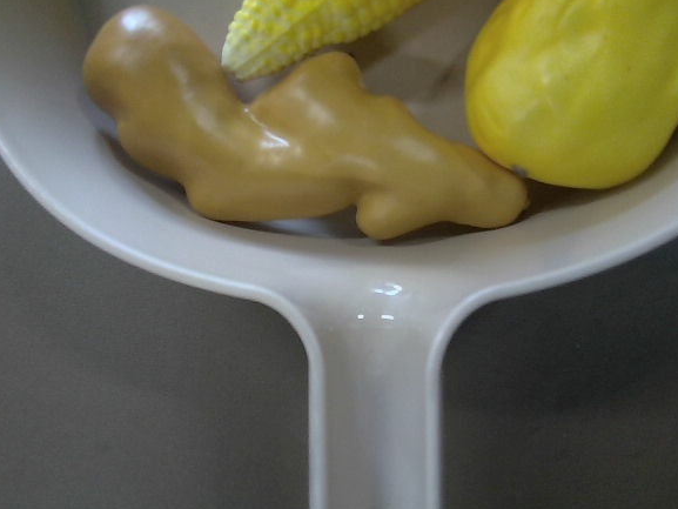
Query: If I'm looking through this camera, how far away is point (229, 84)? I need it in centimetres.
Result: Depth: 15.5 centimetres.
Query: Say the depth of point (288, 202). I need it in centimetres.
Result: 15.0 centimetres from the camera.
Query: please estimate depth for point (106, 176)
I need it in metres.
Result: Looks like 0.147 metres.
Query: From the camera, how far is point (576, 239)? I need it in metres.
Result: Roughly 0.134 metres.
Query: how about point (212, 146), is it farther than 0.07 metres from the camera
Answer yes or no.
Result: yes
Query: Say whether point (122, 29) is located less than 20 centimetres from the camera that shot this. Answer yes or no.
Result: yes
